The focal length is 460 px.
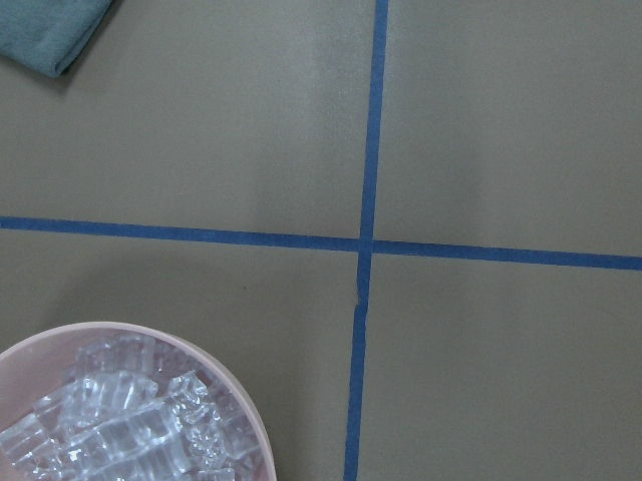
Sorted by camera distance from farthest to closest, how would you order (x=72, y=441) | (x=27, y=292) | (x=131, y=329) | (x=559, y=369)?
(x=27, y=292)
(x=559, y=369)
(x=72, y=441)
(x=131, y=329)

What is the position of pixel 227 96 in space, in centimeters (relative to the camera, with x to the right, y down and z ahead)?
(-7.5, -11.3, 36.8)

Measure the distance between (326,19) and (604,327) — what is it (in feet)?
1.039

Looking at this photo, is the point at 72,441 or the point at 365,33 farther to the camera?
the point at 365,33

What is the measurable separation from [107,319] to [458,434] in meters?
0.277

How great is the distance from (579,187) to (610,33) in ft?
0.412

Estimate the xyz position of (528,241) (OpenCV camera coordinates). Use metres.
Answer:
(0.155, 0.002, 0.348)

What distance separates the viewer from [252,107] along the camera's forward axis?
1.202 feet

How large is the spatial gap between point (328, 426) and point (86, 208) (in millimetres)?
251

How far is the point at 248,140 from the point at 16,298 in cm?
21.9

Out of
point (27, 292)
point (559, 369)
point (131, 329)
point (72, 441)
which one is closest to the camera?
point (131, 329)

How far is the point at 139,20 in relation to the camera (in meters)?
0.377

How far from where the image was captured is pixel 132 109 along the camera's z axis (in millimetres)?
370

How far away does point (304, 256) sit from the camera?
354mm

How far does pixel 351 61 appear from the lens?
36.6 centimetres

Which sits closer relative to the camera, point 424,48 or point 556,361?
point 556,361

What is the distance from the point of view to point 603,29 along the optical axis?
35.9cm

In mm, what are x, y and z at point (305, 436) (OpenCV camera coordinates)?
(-12, 146, 342)

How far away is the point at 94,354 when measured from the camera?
11.51 inches

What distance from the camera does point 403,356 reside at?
345 mm

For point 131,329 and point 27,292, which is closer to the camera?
point 131,329

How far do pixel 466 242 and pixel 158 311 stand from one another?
0.240 m

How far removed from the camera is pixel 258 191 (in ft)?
1.182
